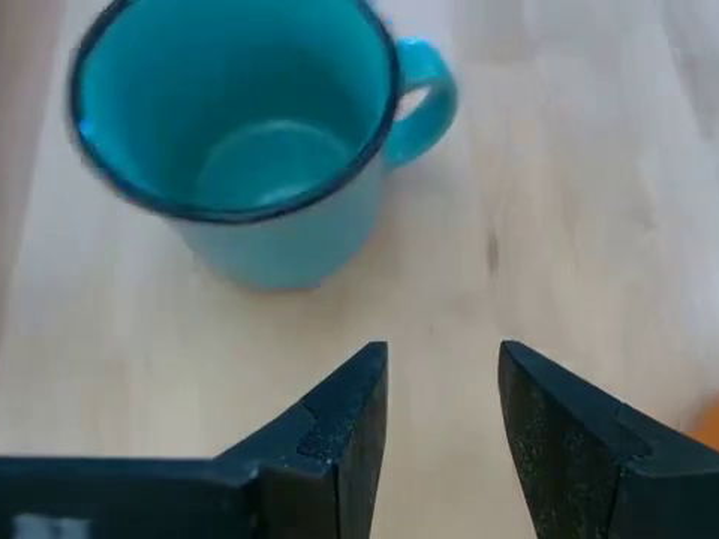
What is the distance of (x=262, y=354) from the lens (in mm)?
232

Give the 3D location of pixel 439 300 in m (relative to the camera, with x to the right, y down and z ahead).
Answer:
(0.040, 0.015, 0.240)

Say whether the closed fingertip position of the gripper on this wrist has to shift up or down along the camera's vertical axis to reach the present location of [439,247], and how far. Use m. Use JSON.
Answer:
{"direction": "up", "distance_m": 0.031}

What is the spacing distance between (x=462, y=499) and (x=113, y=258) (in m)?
0.20

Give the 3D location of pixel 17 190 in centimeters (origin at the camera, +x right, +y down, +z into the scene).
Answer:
(-17.6, -4.0, 26.2)

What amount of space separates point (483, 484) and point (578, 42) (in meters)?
0.27

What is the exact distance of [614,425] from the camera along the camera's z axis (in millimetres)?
64

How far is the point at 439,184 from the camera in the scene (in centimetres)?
26.1

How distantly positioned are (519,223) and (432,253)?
5.1 cm

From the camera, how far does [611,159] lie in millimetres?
267

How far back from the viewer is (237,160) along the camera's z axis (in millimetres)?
253

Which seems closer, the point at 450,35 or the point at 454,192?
the point at 454,192

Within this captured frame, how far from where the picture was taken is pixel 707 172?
264mm

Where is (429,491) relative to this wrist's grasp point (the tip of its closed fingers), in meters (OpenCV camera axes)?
(0.012, 0.078, 0.102)

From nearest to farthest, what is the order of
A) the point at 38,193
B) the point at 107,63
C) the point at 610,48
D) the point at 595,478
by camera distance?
the point at 595,478, the point at 107,63, the point at 38,193, the point at 610,48

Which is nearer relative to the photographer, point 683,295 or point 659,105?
point 683,295

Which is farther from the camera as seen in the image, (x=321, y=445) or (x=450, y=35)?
(x=450, y=35)

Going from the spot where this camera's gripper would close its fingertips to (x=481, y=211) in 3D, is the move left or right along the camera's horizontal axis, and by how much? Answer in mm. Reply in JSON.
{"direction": "right", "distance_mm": 47}

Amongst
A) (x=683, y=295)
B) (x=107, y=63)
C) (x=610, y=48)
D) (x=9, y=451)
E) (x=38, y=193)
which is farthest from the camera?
(x=610, y=48)

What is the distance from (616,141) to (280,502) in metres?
0.29

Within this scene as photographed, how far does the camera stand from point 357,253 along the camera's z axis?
0.25 meters

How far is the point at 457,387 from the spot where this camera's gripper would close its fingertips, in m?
0.12

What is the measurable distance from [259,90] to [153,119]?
0.178 feet

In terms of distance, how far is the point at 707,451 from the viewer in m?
0.06

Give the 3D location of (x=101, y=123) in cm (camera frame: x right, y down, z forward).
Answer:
(-8.9, -5.0, 17.4)

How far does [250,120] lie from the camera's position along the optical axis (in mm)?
251

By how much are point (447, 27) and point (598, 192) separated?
0.14 metres
